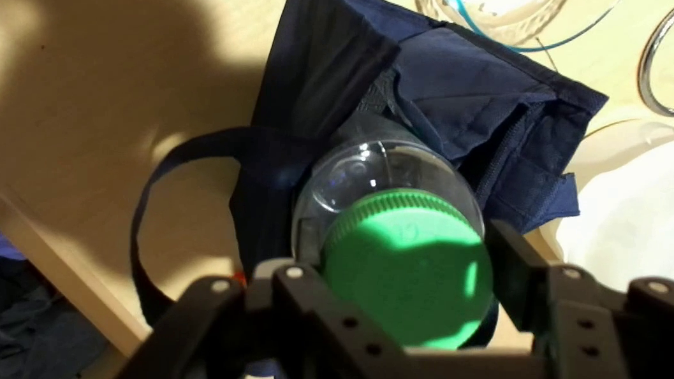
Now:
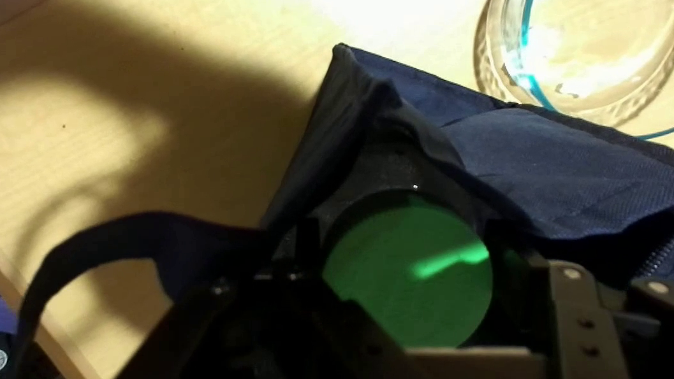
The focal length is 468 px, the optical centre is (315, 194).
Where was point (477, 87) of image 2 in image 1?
[416, 7]
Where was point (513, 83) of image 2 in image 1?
[445, 3]
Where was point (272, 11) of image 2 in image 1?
out of view
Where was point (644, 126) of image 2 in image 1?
[545, 39]
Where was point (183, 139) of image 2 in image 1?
[158, 58]
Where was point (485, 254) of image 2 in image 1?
moved
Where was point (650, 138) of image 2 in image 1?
[551, 49]
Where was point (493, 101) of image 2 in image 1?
[428, 20]
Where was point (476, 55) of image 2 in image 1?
out of view
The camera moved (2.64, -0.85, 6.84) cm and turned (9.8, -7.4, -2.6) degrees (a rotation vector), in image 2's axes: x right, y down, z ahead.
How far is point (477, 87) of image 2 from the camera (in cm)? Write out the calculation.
Match in image 1: (416, 7)
Lens distortion: small
Without the rotation = (416, 7) rotated by (-9.8, 7.4, 2.6) degrees = (481, 96)
Parallax in y = 96 - 87 = 9 px, too small to triangulate
Estimated depth: about 36.0 cm
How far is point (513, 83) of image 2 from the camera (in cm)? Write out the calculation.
Match in image 1: (445, 3)
Lens distortion: small
Without the rotation = (445, 3) rotated by (-9.8, 7.4, 2.6) degrees = (511, 92)
Parallax in y = 92 - 83 = 9 px, too small to triangulate
Estimated depth: about 35.5 cm
